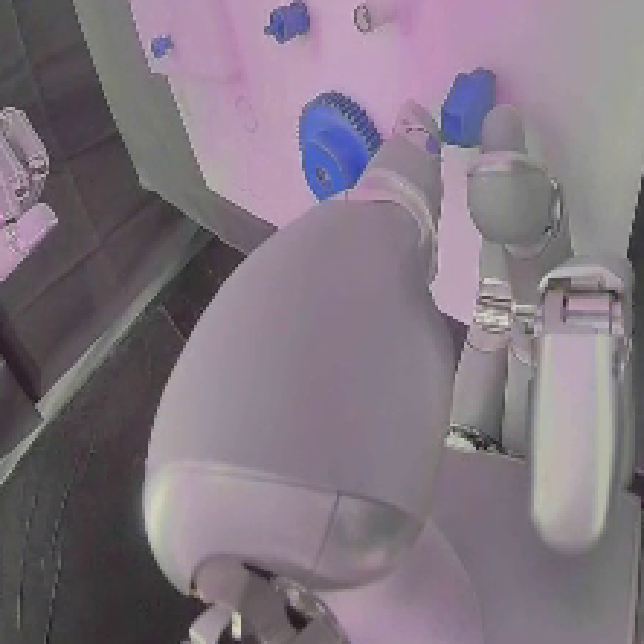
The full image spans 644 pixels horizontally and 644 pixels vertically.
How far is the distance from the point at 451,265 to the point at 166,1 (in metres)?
0.24

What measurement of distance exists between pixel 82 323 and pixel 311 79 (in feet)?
4.07

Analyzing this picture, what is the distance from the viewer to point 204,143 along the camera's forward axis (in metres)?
0.35

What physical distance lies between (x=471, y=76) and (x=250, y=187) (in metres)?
0.24

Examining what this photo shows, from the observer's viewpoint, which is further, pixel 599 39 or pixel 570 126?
pixel 570 126

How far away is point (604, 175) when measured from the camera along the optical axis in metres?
0.11

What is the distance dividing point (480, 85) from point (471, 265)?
0.08m

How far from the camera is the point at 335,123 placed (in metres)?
0.18

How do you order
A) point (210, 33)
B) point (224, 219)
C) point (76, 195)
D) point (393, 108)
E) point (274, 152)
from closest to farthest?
point (393, 108) → point (210, 33) → point (274, 152) → point (224, 219) → point (76, 195)

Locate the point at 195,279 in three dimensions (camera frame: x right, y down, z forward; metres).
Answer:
(-0.381, -0.090, 1.187)

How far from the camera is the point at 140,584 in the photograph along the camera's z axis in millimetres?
723

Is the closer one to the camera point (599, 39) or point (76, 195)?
point (599, 39)

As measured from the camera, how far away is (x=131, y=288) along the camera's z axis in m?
1.27

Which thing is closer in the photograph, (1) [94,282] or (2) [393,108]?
(2) [393,108]

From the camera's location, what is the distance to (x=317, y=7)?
0.514ft

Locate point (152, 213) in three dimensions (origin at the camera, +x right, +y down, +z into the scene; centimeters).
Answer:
(-57.2, -26.3, 126.6)

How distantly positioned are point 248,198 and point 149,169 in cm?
35.2

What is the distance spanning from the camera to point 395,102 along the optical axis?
0.16 meters

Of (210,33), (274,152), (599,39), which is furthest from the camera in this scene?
(274,152)

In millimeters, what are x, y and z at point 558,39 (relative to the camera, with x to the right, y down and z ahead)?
(70, -68, 91)

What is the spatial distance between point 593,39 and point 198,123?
32.9 cm

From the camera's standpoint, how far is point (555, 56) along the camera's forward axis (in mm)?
95

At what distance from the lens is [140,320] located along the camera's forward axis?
1.18 meters
